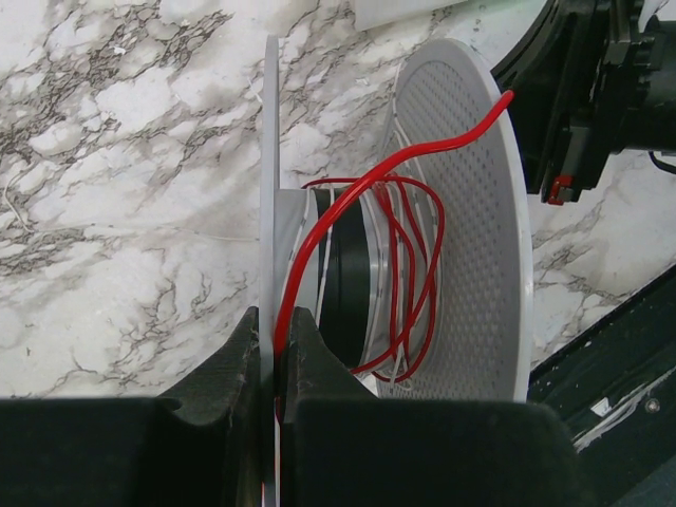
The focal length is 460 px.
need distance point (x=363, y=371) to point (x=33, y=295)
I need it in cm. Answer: 28.8 cm
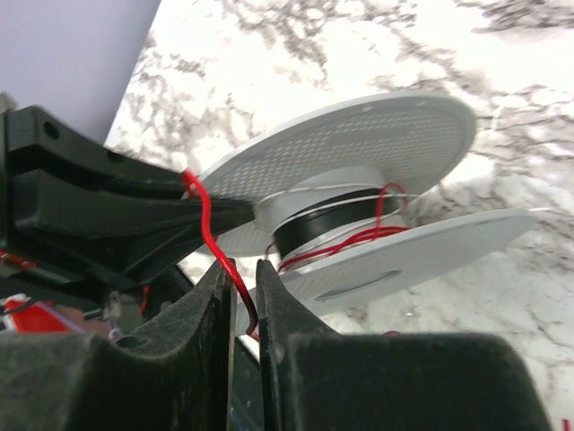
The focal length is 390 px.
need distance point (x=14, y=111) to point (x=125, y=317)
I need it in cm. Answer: 47.0 cm
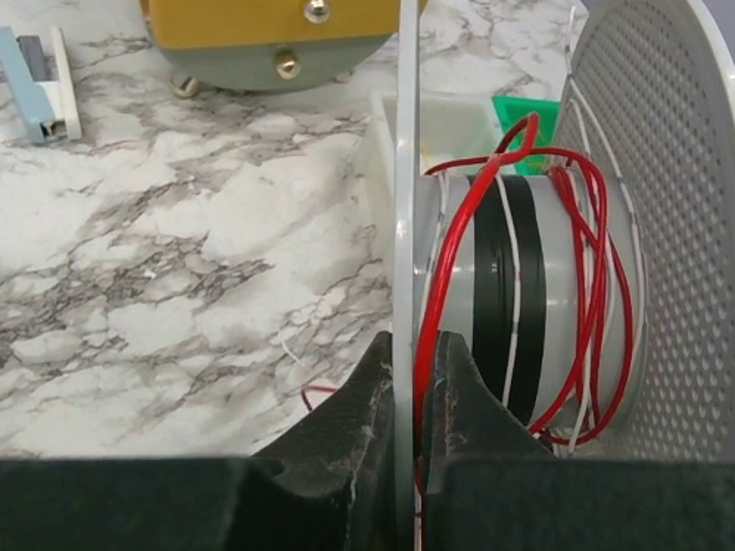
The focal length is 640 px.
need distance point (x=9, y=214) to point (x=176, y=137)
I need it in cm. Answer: 13.9 cm
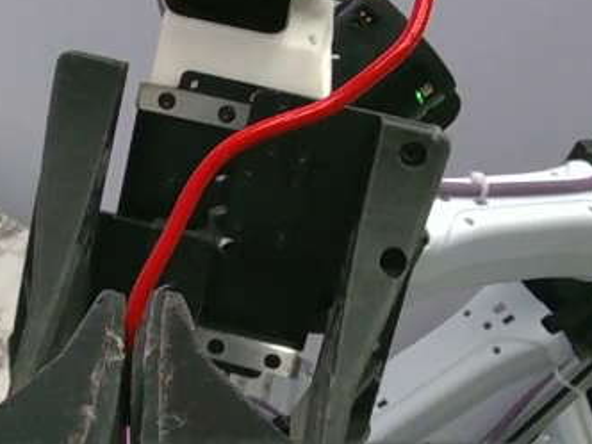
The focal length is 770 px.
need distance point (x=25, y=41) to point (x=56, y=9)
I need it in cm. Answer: 5.1 cm
